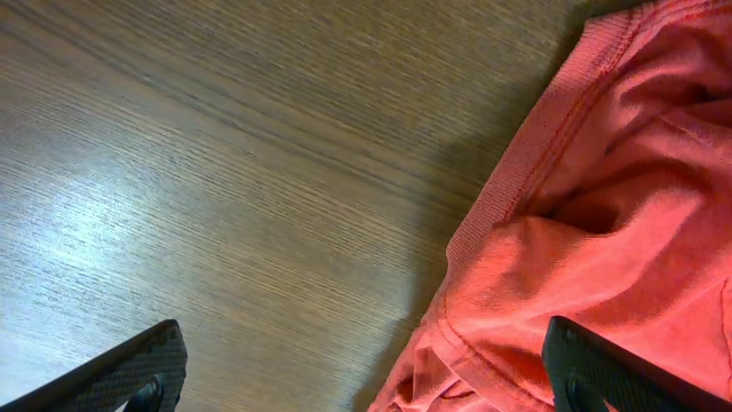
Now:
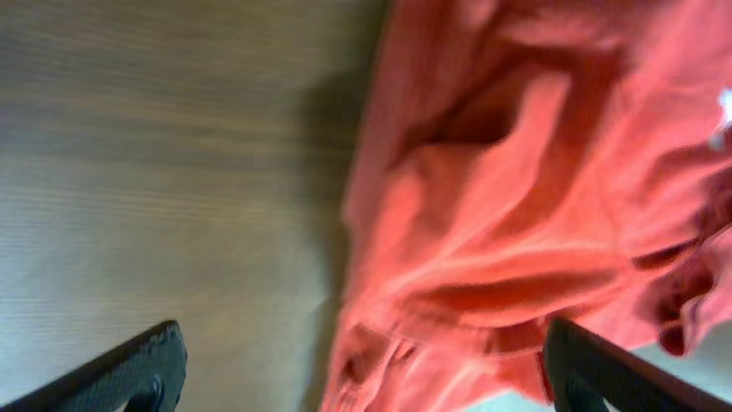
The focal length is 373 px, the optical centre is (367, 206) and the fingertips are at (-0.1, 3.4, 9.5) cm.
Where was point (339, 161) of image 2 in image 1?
[459, 207]
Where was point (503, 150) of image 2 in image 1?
[609, 243]
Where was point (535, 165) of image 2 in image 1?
[642, 267]
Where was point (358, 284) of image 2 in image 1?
[436, 312]
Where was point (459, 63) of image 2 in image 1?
[590, 155]
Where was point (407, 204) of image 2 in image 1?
[503, 260]
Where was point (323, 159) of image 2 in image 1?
[446, 201]
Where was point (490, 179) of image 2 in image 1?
[588, 264]
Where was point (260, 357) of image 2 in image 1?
[338, 341]
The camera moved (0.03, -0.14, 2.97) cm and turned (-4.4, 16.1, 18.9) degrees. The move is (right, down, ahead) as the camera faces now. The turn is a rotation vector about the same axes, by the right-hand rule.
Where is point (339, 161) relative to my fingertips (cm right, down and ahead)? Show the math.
Match in image 1: (459, 207)
Lens distortion: small
Without the rotation = (459, 207) rotated by (4.4, -16.1, -18.9) degrees = (345, 167)
Disparity in x = 345 - 339 = 6 px, too small to triangulate
Depth by eye: about 15.8 cm
Right of the camera = (x - centre x) * depth / focal length = (339 - 367) * 15.8 / 373 = -1.2 cm
Down from the camera = (y - centre y) * depth / focal length = (161 - 206) * 15.8 / 373 = -1.9 cm
From the fingertips = (right, down, depth) - fingertips = (-1.2, -1.9, 15.8) - (-0.1, 3.4, 9.5) = (-1.1, -5.3, 6.3) cm
If I closed now, would that point be between the fingertips? no
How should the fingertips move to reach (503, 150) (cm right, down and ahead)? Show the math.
Match in image 1: (609, 243)
Lens distortion: small, but the parallax is too slight for a reliable depth
Depth by eye: about 14.1 cm
Right of the camera = (x - centre x) * depth / focal length = (503 - 367) * 14.1 / 373 = 5.1 cm
Down from the camera = (y - centre y) * depth / focal length = (150 - 206) * 14.1 / 373 = -2.1 cm
From the fingertips = (right, down, depth) - fingertips = (5.1, -2.1, 14.1) - (-0.1, 3.4, 9.5) = (5.2, -5.5, 4.6) cm
If I closed now, would that point be between the fingertips? no
